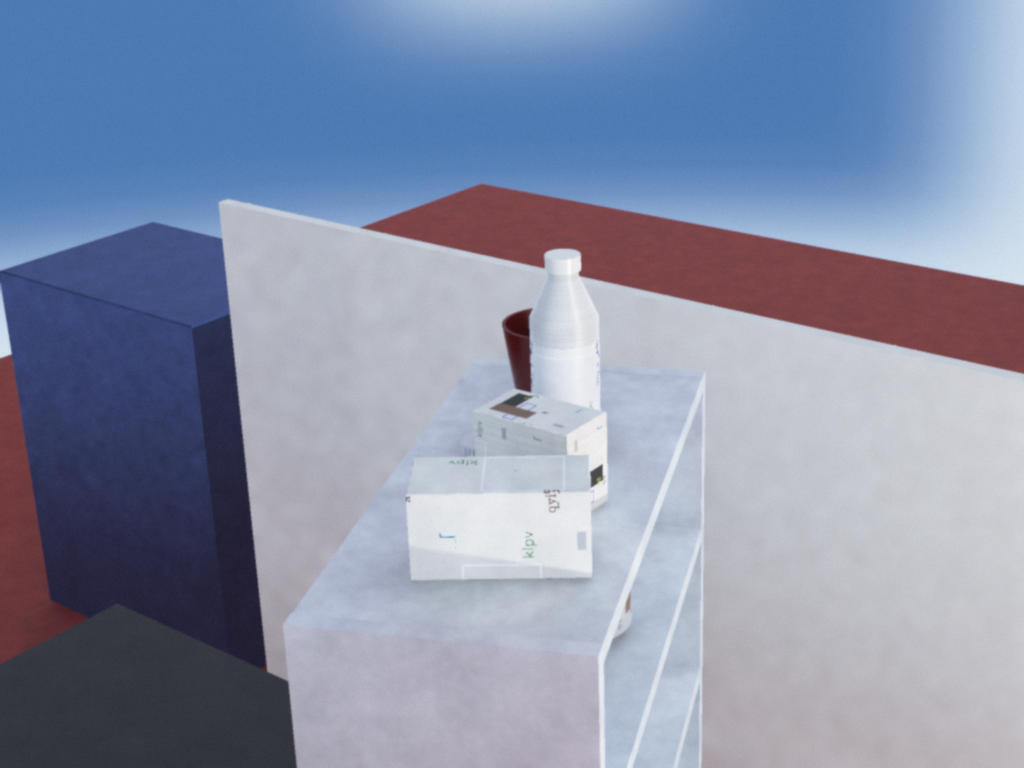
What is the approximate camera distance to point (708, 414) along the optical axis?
2.129m

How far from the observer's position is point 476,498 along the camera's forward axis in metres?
1.238

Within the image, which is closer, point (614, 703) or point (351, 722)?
point (351, 722)

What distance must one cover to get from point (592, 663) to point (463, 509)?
0.158 m

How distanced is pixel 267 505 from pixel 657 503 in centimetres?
148.9

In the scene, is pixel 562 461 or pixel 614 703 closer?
pixel 562 461

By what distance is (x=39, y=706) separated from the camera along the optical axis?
2.343m

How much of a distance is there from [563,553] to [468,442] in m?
0.243

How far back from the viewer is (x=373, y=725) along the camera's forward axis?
4.027ft

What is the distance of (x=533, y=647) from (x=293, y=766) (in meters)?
1.107

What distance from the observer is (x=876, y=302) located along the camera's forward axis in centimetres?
601.5

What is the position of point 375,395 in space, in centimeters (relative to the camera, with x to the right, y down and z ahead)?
(-20.4, 1.7, 251.8)

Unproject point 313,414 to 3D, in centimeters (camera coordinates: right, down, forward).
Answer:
(-31.0, 4.8, 262.4)

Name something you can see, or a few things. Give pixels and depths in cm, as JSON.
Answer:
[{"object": "box", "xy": [500, 517], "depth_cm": 124.4}]

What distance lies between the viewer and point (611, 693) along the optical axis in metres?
1.410

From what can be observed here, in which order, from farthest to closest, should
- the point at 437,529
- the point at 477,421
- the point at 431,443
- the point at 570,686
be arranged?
1. the point at 431,443
2. the point at 477,421
3. the point at 437,529
4. the point at 570,686

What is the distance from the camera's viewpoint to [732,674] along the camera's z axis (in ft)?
7.364

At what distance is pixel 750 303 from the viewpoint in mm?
6050
